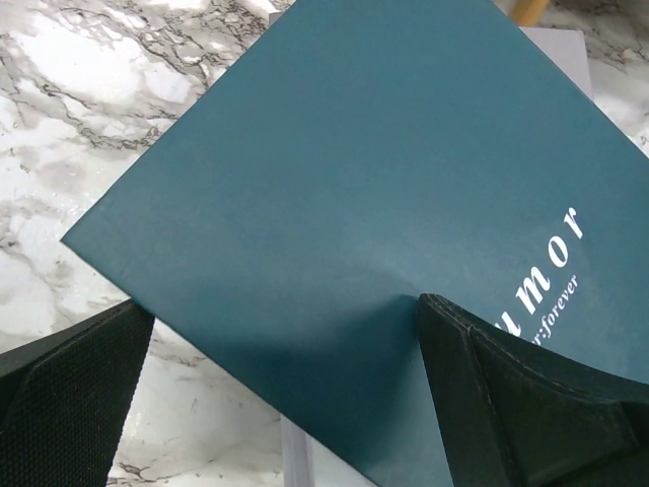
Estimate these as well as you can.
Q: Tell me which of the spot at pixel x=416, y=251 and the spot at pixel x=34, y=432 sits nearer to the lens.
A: spot at pixel x=34, y=432
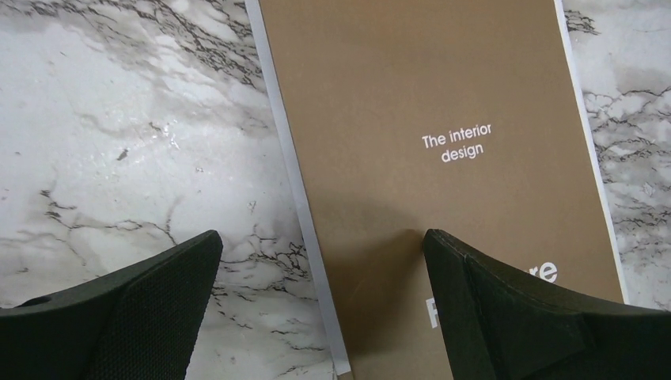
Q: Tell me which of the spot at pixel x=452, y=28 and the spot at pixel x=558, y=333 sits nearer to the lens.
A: spot at pixel x=558, y=333
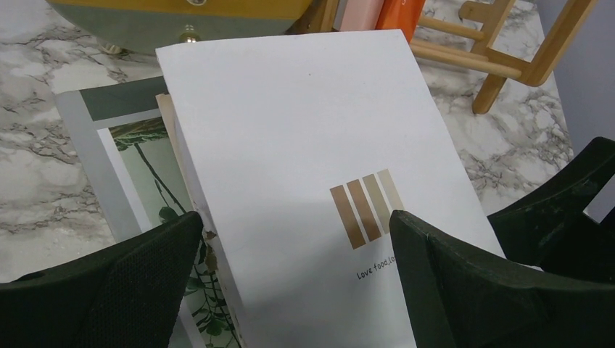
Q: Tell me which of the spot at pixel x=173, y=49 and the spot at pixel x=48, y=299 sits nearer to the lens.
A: spot at pixel x=48, y=299
